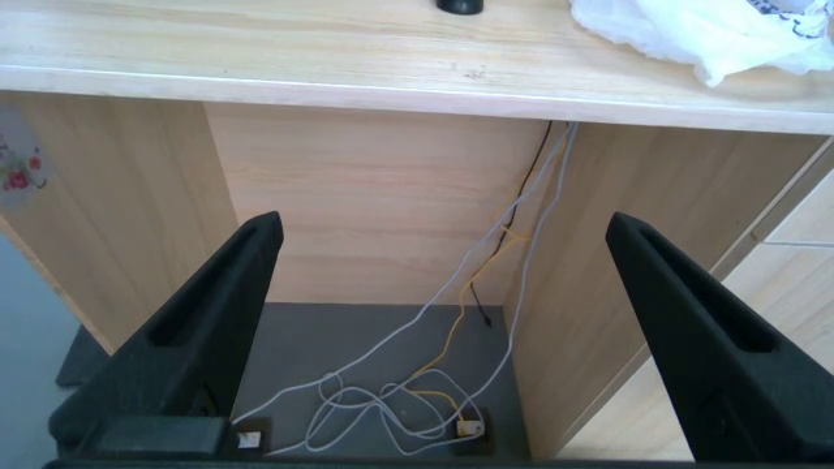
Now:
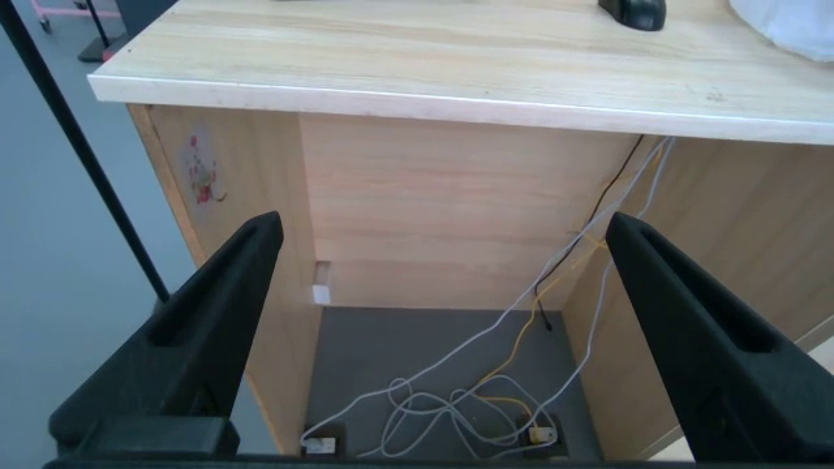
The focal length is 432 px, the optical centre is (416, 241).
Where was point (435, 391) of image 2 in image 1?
[366, 385]
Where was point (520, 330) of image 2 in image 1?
[452, 324]
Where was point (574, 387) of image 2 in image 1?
[504, 380]
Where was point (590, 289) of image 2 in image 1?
[521, 283]
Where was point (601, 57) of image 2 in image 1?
[348, 34]
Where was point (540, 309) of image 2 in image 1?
[476, 303]
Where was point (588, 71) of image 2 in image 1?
[314, 45]
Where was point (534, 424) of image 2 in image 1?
[460, 416]
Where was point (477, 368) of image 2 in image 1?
[410, 362]
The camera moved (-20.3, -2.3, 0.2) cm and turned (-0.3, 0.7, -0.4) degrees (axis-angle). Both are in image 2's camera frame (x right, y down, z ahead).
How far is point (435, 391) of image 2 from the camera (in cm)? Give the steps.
Match in image 1: (366, 385)
Lens distortion: small
Corrected for the turn = (366, 385) rotated by (0.3, -0.7, 0.4) degrees = (360, 382)
Disparity in x = 360 - 435 = -75 px
Pixels from centre = 360 - 416 = -56 px
Depth = (focal length * move right - pixels from centre * move ahead) / disparity = (432 * (-20.3) - (-56) * 0.2) / (-75) = (-8769.6 - (-11.2)) / (-75) = -8758.4 / (-75) = 116.8 cm
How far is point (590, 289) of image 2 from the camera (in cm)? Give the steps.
Match in image 1: (521, 283)
Lens distortion: small
Corrected for the turn = (521, 283) rotated by (0.3, -0.7, 0.4) degrees = (515, 281)
Disparity in x = 515 - 590 = -75 px
Pixels from centre = 515 - 416 = 99 px
Depth = (focal length * move right - pixels from centre * move ahead) / disparity = (432 * (-20.3) - 99 * 0.2) / (-75) = (-8769.6 - 19.8) / (-75) = -8789.4 / (-75) = 117.2 cm
